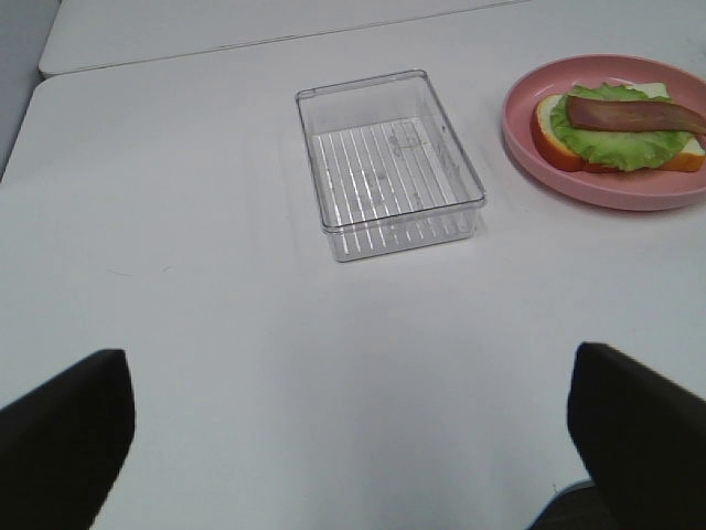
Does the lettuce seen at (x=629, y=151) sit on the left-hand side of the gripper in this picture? nope
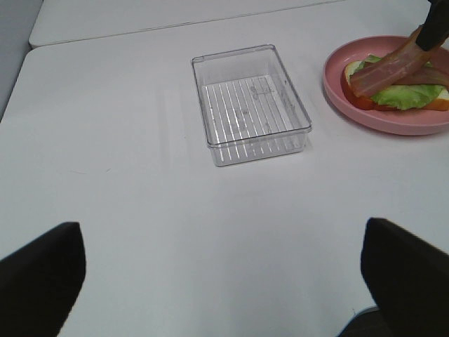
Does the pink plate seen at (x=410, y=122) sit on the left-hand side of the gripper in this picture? nope
